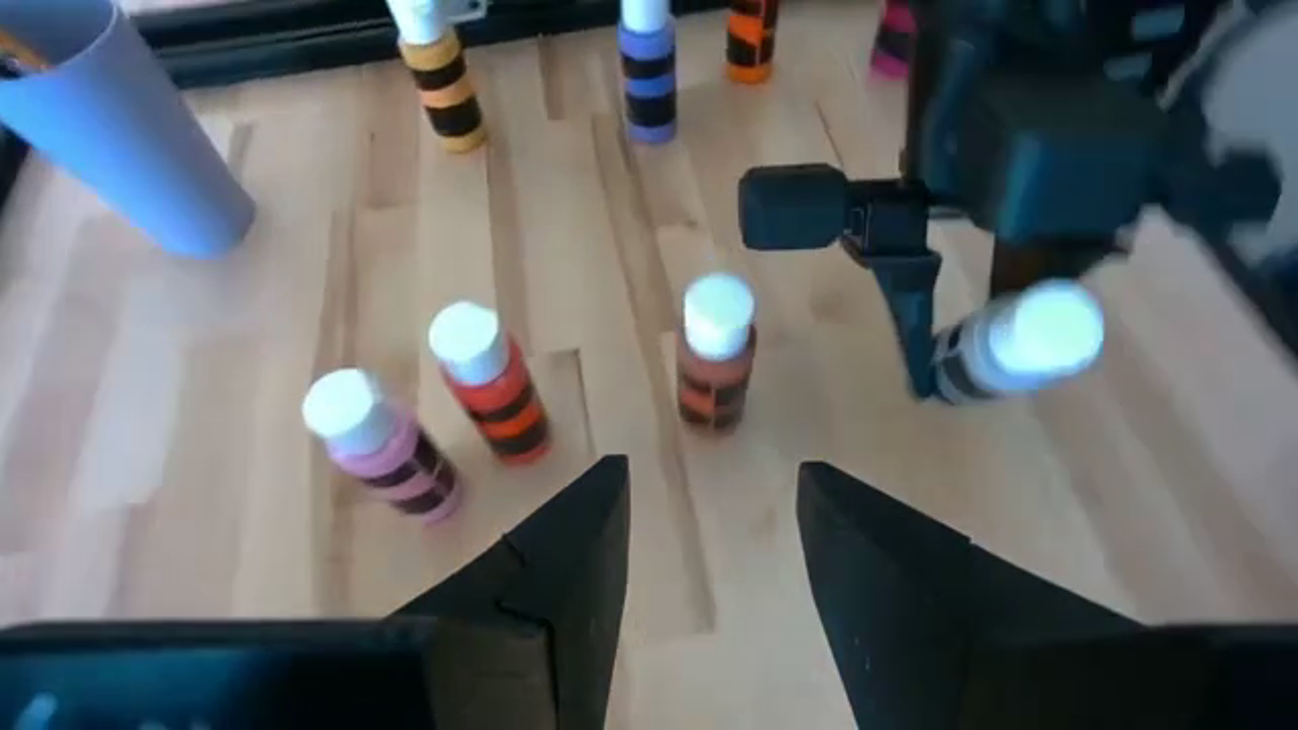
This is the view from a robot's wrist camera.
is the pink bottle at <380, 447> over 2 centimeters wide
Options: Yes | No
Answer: Yes
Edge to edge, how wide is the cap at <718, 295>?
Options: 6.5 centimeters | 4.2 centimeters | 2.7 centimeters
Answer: 2.7 centimeters
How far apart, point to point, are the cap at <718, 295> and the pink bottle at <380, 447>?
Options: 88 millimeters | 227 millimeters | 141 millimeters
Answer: 141 millimeters
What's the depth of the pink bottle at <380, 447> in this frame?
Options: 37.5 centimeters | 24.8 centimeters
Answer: 24.8 centimeters
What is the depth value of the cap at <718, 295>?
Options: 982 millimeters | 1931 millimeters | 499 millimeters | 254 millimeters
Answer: 254 millimeters
